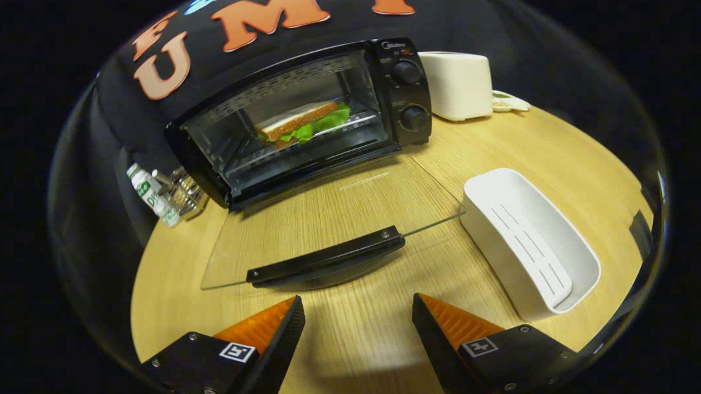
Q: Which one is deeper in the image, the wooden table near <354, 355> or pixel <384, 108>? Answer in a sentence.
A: For pixel <384, 108> versus the wooden table near <354, 355>, the deeper object is pixel <384, 108>.
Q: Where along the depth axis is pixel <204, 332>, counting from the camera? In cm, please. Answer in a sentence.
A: The range from the camera to pixel <204, 332> is 15.7 cm.
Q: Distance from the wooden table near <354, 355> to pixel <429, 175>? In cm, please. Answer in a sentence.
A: The actual distance between pixel <429, 175> and the wooden table near <354, 355> is close to 24.7 cm.
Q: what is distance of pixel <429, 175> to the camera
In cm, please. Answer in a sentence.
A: From the viewpoint of this photo, pixel <429, 175> is 26.5 cm away.
